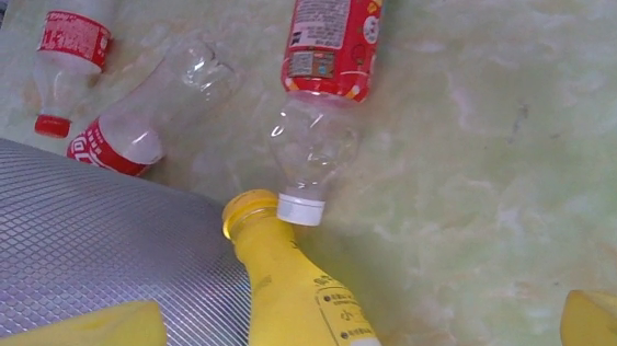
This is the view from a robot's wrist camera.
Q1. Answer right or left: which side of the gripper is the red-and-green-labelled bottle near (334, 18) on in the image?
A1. left

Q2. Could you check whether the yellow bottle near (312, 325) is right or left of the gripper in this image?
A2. left

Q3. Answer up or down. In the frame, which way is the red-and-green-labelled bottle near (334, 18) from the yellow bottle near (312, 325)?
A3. up

